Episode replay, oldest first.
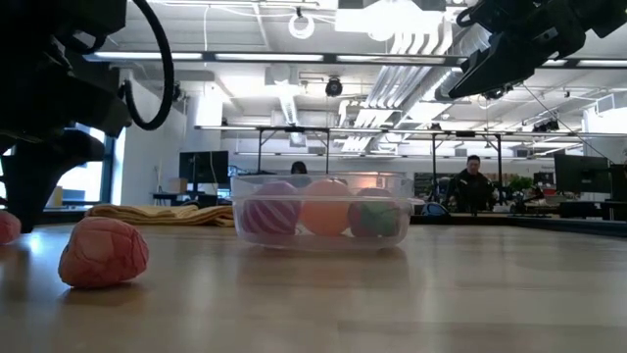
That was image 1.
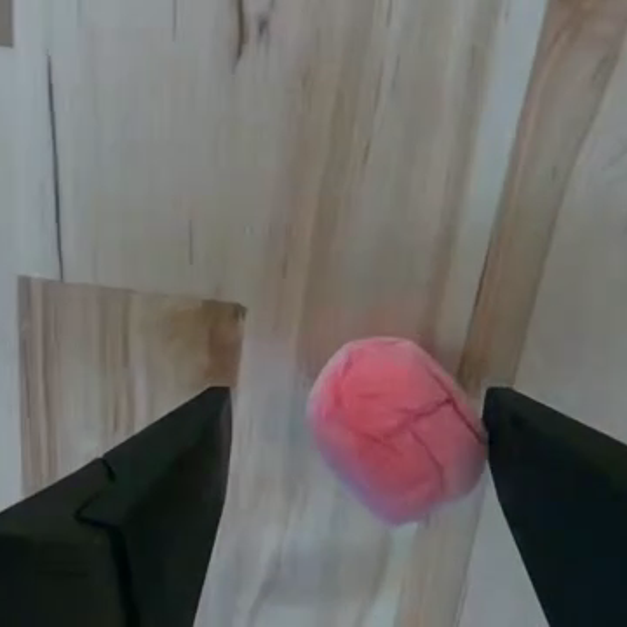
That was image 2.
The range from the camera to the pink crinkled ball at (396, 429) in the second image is 9.4 centimeters.
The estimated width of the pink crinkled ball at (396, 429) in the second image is 2.7 centimeters.
